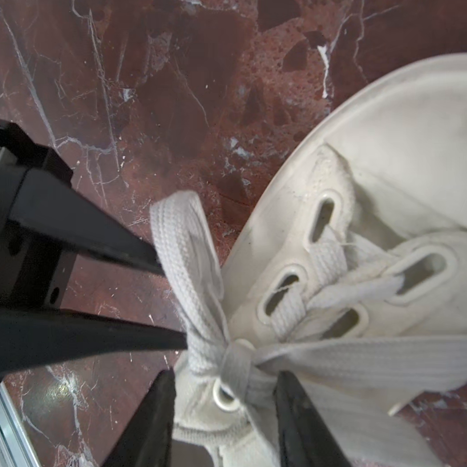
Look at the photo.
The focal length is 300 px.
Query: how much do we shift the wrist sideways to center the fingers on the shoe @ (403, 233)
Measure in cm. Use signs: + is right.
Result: 6.4
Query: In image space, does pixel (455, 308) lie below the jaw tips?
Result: no
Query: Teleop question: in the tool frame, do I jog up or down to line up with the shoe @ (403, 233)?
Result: up
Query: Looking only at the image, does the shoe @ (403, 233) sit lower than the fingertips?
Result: no
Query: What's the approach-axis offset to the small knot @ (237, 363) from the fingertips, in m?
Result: 0.008
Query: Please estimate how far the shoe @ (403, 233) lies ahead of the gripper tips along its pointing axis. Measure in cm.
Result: 2.8
